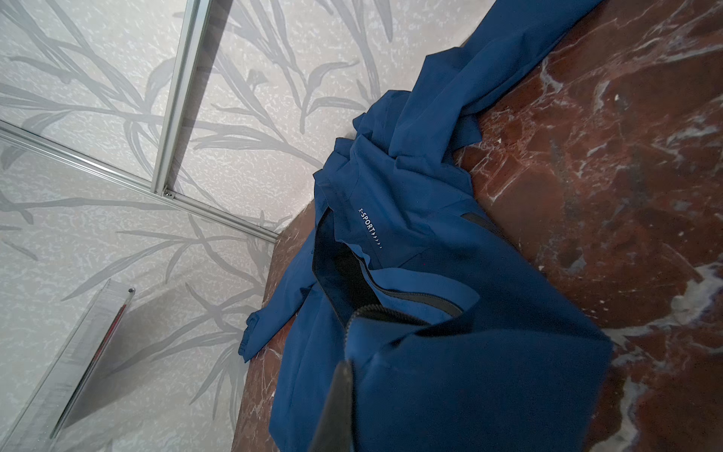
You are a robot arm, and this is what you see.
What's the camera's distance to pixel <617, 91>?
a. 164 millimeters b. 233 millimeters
b

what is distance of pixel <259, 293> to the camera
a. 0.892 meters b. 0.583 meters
a

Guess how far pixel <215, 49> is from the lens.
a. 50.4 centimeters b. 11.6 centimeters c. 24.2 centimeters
a

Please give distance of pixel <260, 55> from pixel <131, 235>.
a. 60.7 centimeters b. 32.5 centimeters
a

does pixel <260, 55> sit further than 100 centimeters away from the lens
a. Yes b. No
b

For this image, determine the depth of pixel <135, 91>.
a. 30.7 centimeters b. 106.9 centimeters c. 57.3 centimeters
c

